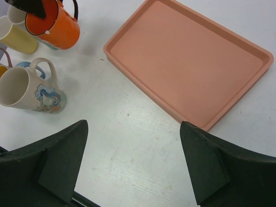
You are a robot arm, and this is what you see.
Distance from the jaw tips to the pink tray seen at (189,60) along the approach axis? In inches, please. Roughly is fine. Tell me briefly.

10 inches in the pointing direction.

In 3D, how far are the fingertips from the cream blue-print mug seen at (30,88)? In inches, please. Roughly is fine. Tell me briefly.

I estimate 12 inches.

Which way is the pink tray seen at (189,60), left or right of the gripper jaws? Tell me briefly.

Hmm, right.

